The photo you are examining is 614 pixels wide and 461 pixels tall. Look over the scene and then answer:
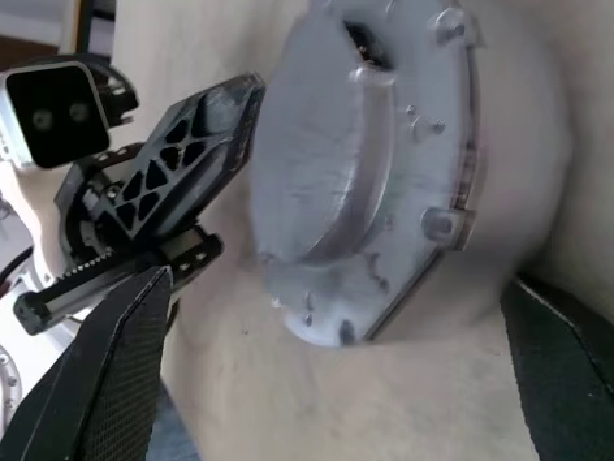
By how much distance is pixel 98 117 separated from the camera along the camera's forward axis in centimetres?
21.2

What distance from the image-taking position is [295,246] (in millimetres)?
111

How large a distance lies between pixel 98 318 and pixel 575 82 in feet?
0.312

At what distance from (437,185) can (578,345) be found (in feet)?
0.100

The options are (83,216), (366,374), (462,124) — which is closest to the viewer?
(462,124)

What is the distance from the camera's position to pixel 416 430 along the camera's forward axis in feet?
0.441

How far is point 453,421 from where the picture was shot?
12.3cm

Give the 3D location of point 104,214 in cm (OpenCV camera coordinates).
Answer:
(-7.4, -0.6, 18.3)

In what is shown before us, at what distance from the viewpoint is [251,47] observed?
240 millimetres

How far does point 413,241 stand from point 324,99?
0.037 m

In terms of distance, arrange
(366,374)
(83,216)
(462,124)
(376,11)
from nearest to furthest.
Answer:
1. (462,124)
2. (376,11)
3. (366,374)
4. (83,216)

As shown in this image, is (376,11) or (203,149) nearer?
(376,11)

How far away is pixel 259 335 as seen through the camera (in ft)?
0.714

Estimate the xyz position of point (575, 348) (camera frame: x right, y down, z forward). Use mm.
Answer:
(38, 17, 76)

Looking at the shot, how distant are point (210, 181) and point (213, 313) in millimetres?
121

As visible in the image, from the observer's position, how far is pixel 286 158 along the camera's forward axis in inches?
4.72

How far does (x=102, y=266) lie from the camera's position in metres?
0.168

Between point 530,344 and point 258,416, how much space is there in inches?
6.01

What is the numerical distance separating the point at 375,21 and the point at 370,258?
0.152ft

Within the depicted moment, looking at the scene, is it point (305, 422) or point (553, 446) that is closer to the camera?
point (553, 446)

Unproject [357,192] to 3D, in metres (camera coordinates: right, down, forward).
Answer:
(0.009, -0.007, 0.094)

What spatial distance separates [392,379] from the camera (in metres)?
0.144

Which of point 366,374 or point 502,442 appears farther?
point 366,374
